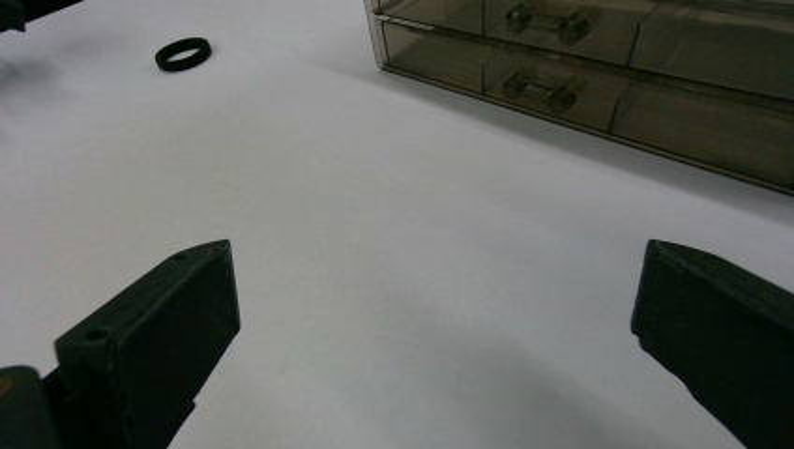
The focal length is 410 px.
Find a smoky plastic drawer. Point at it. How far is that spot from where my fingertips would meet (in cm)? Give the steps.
Where the fingertips would meet: at (428, 247), depth ~ 11.2 cm
Smoky plastic drawer: at (588, 28), depth ~ 16.9 cm
Forward = object depth - fingertip depth = 16.9 - 11.2 = 5.7 cm
Right of the fingertips ~ 7.2 cm
Down from the fingertips ~ -8.8 cm
Distance = sqrt(forward**2 + right**2 + down**2) = sqrt(5.7**2 + 7.2**2 + (-8.8)**2) = 12.7 cm
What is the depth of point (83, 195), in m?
0.235
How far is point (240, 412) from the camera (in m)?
0.139
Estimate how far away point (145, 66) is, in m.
0.339
